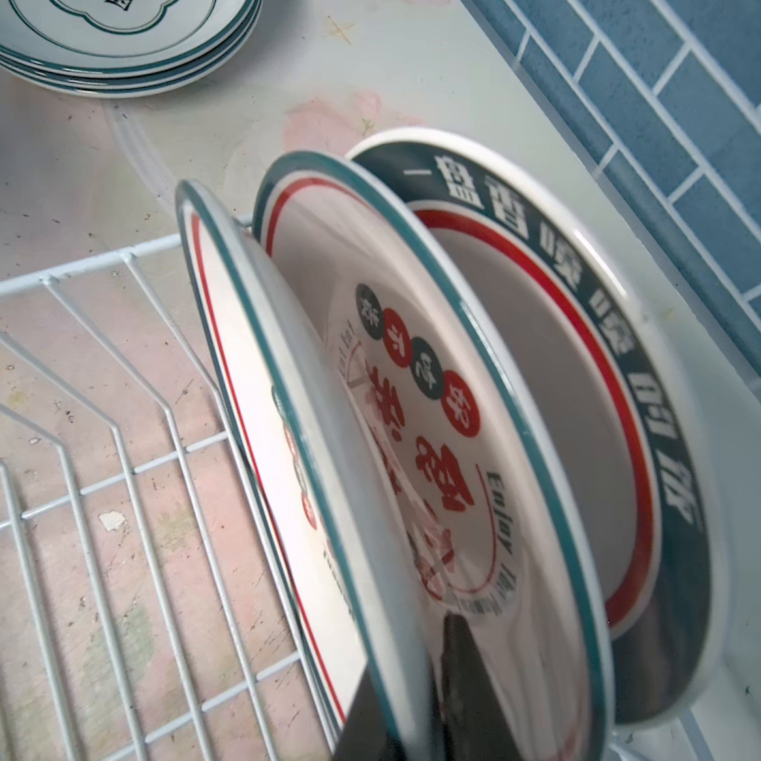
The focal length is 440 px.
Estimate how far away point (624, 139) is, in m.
0.362
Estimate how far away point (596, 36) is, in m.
0.342
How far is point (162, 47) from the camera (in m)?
0.301
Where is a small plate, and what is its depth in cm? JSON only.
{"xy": [590, 354], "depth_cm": 10.6}
